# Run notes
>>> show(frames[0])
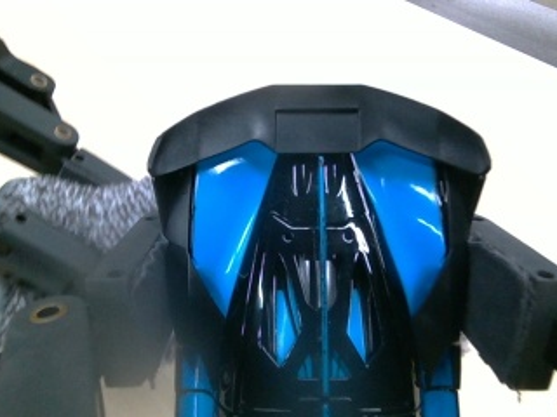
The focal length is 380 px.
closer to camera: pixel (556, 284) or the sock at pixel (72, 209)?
Pixel (556, 284)
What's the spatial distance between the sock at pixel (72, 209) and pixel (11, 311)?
About 3.3 centimeters
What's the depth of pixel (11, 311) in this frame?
About 10.4 centimeters
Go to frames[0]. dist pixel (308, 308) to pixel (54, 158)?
About 9.9 centimeters
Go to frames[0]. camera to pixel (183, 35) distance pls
About 35.9 centimeters
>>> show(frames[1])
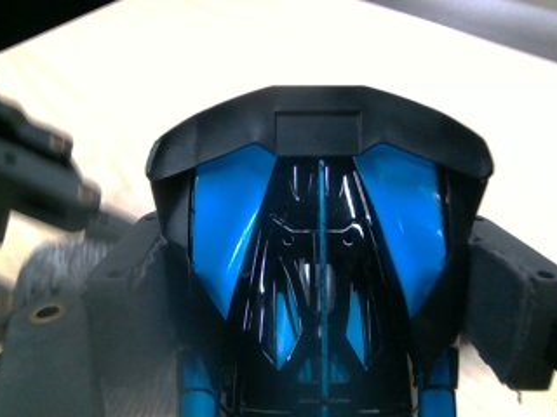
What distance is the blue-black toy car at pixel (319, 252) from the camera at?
About 7.9 centimeters
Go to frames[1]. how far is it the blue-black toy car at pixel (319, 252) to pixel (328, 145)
About 2.2 centimeters
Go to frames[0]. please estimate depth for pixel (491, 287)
About 7.1 centimeters
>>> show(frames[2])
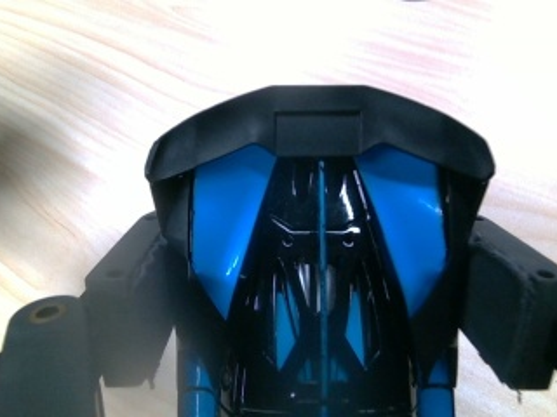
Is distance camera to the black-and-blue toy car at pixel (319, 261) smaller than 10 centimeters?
Yes
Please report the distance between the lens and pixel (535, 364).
About 6.7 centimeters
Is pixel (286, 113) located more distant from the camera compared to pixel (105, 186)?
No
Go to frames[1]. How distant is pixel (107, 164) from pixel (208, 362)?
About 25.5 centimeters
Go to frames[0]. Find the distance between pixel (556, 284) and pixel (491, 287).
About 1.1 centimeters
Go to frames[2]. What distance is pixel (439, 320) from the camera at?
About 7.7 centimeters
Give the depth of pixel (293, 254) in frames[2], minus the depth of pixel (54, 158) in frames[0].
-4.4 centimeters
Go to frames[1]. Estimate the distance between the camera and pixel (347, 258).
About 7.9 centimeters
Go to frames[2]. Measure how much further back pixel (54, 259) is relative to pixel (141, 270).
About 10.8 centimeters
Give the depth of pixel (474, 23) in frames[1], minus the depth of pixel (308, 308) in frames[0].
146.3 centimeters
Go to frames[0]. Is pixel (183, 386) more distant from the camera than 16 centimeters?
No
